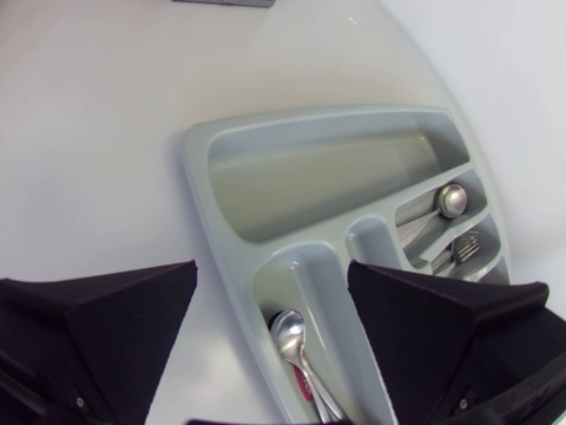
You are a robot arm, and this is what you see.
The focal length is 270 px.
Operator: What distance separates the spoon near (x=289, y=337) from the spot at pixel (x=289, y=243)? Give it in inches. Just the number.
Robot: 2.5
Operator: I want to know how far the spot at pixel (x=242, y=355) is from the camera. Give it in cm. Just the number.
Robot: 15.8
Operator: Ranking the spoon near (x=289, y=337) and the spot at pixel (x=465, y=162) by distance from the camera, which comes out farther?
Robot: spot at pixel (x=465, y=162)
